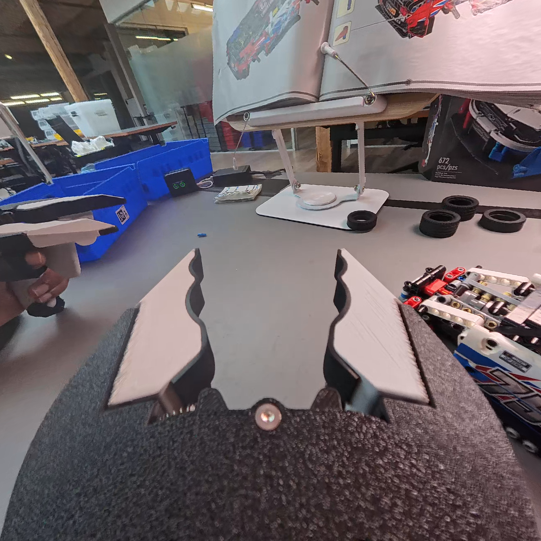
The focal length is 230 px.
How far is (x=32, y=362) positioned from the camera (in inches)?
9.68

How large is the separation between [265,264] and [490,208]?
1.160 ft

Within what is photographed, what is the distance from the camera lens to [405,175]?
50.3 cm

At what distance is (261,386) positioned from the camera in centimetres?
18.9

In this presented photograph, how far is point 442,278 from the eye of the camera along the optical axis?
0.729 ft

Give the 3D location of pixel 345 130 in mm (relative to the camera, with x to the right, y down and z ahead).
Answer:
(546, -1023, 1657)

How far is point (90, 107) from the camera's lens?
3.454 meters

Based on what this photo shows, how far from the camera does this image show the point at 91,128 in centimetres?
351.6

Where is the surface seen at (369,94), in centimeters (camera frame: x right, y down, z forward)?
(11.6, -20.6, 26.6)

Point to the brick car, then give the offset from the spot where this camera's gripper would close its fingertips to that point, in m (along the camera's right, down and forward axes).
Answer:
(483, 316), offset (0.156, 0.048, 0.014)

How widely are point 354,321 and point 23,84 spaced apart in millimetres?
8026

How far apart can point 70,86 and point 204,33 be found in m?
2.603

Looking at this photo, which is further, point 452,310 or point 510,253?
point 510,253

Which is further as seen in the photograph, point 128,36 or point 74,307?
point 128,36

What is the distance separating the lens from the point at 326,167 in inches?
101.57

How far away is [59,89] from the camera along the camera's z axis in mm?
4963

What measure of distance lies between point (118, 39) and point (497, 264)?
23.986 ft

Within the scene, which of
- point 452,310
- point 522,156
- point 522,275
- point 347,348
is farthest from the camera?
point 522,156
